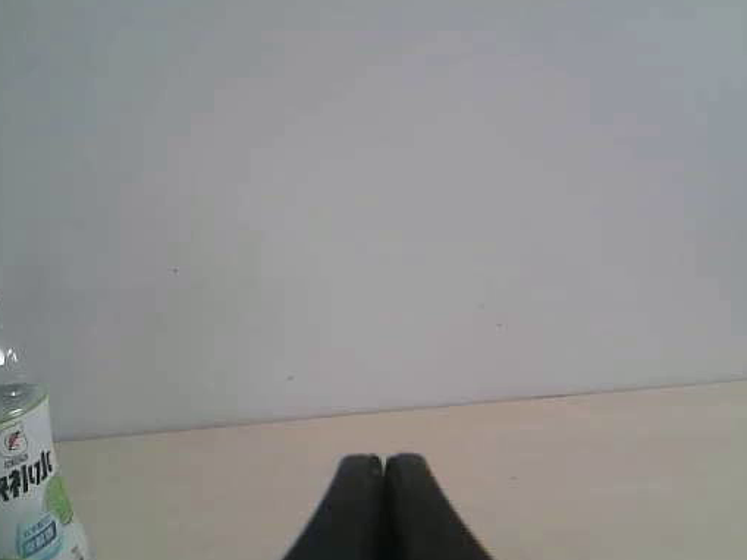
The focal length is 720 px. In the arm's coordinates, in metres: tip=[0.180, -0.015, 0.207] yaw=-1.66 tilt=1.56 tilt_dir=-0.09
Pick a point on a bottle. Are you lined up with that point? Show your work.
Bottle: at (9, 490)
Going straight down, the gripper lands: below the picture
Offset right in the picture ≈ -0.245 m
Offset up in the picture ≈ 0.284 m
Picture right, in the arm's axes = (cos(yaw), sin(yaw)) = (cos(-1.66), sin(-1.66)) = (-0.089, -0.996)
Picture up, in the arm's axes = (-sin(yaw), cos(yaw)) = (0.996, -0.089)
Move = offset right × picture right + offset up × picture up = -0.245 × (-0.089, -0.996) + 0.284 × (0.996, -0.089) = (0.305, 0.219) m
Goal = tip + move = (0.180, -0.015) + (0.305, 0.219) = (0.485, 0.204) m
Distance to move = √(0.305² + 0.219²) = 0.375 m
Lined up (within 0.02 m)? 0.375 ≥ 0.02, so no
